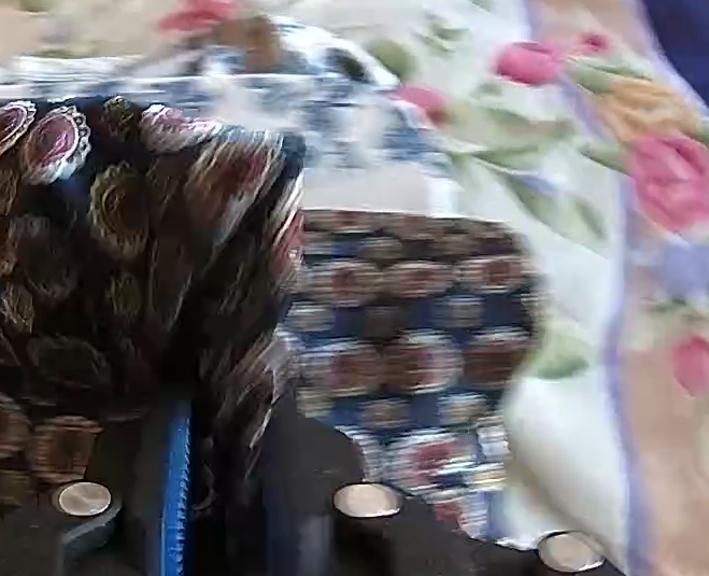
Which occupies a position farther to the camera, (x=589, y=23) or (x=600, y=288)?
(x=589, y=23)

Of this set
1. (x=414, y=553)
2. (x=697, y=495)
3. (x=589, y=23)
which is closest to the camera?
(x=414, y=553)

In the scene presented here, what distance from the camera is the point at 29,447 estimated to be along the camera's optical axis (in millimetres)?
141

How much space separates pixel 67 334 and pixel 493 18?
0.650 metres

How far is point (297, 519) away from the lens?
0.079 metres

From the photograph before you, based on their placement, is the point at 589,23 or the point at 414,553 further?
the point at 589,23

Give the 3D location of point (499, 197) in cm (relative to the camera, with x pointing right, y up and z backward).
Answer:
(11.9, 7.0, -53.4)

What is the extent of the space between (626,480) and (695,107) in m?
0.395

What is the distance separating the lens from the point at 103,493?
7.4 cm

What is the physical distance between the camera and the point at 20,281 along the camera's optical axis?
124mm

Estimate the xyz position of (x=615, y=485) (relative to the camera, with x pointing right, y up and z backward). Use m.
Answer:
(0.182, -0.136, -0.421)

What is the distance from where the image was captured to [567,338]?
0.477 metres

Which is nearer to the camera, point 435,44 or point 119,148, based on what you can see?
point 119,148

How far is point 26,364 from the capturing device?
13.4 cm

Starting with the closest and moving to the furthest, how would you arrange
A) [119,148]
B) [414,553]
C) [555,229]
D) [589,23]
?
1. [414,553]
2. [119,148]
3. [555,229]
4. [589,23]

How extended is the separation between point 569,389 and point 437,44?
0.364 m

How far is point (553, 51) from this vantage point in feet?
2.109

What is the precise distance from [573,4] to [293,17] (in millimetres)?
327

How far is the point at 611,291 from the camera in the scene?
50.2 centimetres

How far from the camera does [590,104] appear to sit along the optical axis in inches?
23.69

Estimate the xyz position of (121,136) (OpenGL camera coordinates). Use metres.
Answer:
(-0.042, 0.027, -0.114)

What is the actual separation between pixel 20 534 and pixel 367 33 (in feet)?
2.104
